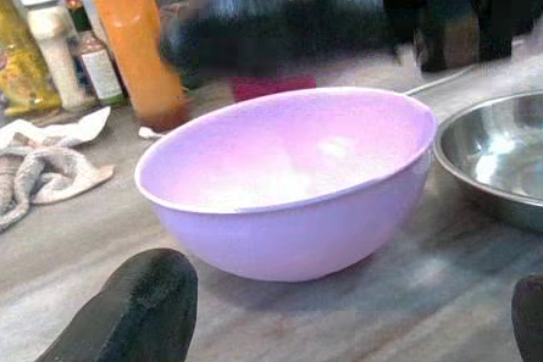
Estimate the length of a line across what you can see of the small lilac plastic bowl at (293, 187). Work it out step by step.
Physical span ≈ 11.4 cm
Opposite edges: (157, 211), (431, 163)
Span in the image = √((431 - 157)² + (211 - 163)²) = 278 px
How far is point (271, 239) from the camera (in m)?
0.186
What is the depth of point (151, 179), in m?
0.242
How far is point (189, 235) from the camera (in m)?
0.198
